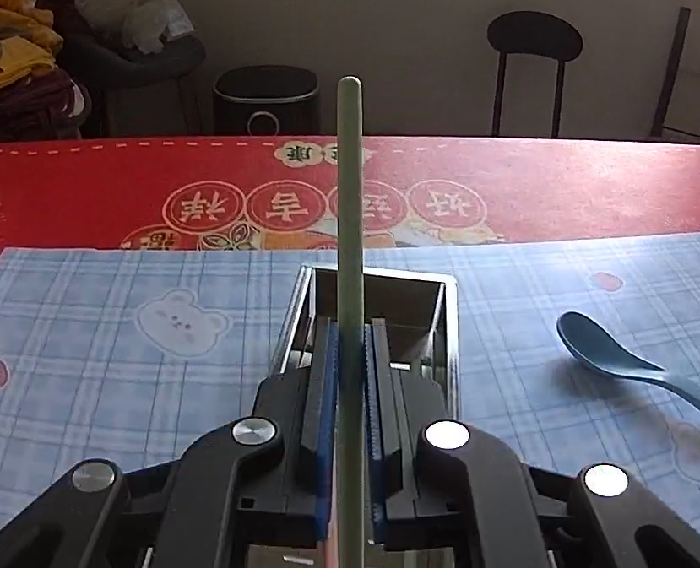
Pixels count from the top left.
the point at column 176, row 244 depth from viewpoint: 40.1 centimeters.
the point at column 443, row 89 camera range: 125.3 centimeters.
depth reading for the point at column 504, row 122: 128.9 centimeters.
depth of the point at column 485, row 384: 31.1 centimeters.
